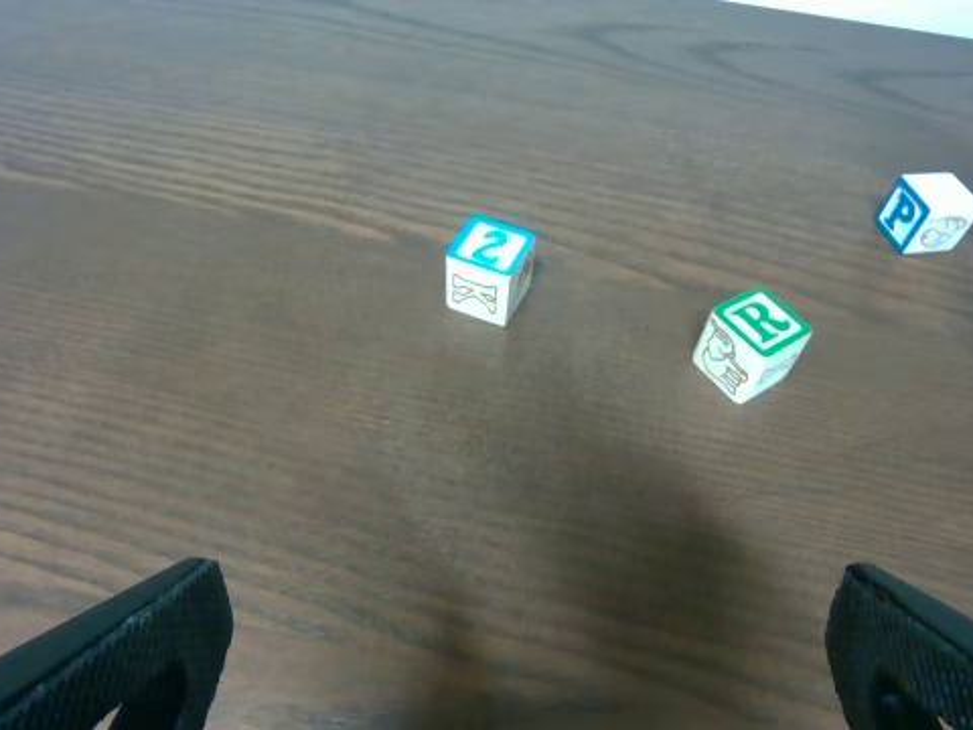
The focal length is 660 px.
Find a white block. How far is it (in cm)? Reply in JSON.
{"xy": [493, 250], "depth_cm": 26.5}
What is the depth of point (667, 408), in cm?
26.4
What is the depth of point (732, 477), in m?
0.246
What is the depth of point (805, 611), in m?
0.216
